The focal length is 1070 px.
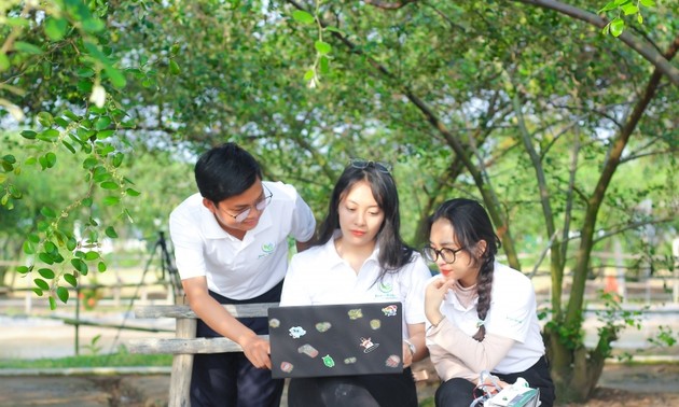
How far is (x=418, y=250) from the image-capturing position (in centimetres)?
398

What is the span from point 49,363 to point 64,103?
4605 millimetres

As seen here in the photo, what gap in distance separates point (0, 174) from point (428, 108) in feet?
14.2

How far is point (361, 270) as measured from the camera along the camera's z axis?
149 inches

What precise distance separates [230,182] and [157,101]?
3.91 m

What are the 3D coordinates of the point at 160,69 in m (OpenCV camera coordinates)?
(-1.12, -0.83, 6.66)

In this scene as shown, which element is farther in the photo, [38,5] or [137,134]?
[137,134]

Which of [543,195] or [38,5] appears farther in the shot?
[543,195]

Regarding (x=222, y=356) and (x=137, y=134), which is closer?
(x=222, y=356)

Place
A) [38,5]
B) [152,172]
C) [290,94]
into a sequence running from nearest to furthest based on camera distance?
[38,5], [290,94], [152,172]

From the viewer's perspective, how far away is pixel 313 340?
132 inches

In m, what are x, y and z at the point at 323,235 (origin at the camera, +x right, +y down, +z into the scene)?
(-0.06, 0.12, 3.92)

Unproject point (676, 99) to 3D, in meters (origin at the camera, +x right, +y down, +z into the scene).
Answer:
(2.22, -0.69, 7.07)

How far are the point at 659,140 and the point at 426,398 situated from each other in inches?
112

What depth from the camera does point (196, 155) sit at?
826cm

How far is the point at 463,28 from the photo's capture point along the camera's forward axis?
6953mm

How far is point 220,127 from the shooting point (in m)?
8.27

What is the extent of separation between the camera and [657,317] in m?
17.2

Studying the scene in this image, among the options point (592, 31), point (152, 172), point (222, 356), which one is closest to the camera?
point (222, 356)

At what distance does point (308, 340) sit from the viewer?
3.36m

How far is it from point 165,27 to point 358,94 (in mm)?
1418

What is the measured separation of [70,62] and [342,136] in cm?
463

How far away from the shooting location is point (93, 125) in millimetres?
3367
